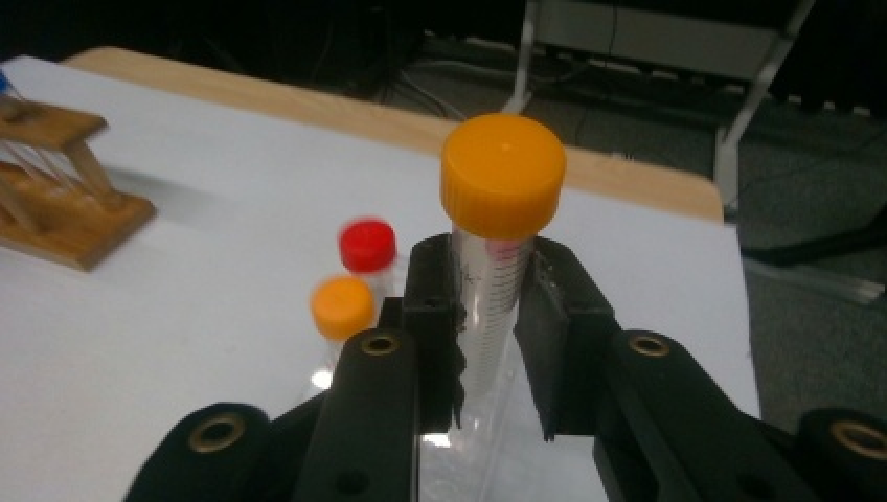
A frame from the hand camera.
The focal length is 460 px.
How wide do my fingers need to spread to hold the orange cap at (x=503, y=162)?

1.6cm

Where along the depth axis is the orange cap at (x=503, y=162), counting from the camera?

6.1cm

